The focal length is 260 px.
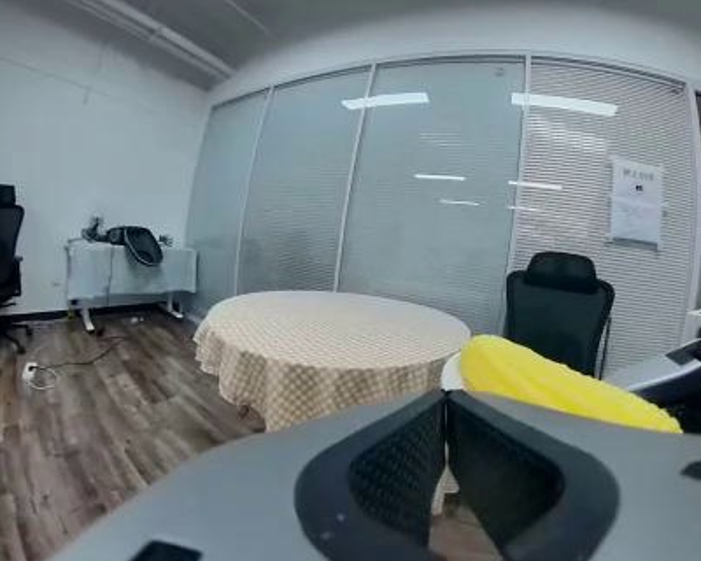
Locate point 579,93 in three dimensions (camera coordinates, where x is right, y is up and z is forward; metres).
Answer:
(1.231, 1.107, 0.926)

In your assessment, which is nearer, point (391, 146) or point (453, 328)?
point (453, 328)

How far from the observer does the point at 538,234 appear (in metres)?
1.137

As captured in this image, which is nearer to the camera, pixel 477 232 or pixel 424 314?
pixel 424 314

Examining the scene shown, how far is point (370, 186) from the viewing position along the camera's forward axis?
1691 millimetres

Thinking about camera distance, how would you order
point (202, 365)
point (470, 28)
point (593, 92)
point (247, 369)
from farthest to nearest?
point (470, 28)
point (593, 92)
point (202, 365)
point (247, 369)

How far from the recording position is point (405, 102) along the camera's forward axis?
153.0 centimetres

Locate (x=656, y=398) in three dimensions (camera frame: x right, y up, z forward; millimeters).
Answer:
(172, -78, 82)

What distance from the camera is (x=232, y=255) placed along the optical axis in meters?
2.476

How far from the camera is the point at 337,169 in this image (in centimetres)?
182.7

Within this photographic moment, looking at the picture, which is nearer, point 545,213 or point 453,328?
point 453,328

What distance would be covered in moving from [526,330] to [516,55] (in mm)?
1682

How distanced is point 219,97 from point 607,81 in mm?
3610

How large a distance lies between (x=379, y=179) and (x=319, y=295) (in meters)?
0.829

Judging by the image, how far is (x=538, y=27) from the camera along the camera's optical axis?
988 millimetres

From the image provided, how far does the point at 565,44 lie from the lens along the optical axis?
3.002ft

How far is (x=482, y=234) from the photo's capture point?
4.308 feet

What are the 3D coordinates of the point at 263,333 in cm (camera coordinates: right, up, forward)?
(-24.8, -15.0, 77.5)

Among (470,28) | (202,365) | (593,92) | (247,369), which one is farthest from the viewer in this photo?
(470,28)

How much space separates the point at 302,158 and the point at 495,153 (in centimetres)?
142.3

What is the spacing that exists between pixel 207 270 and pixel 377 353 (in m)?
2.547

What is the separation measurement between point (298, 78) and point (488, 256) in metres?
2.163

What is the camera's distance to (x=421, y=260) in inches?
59.94
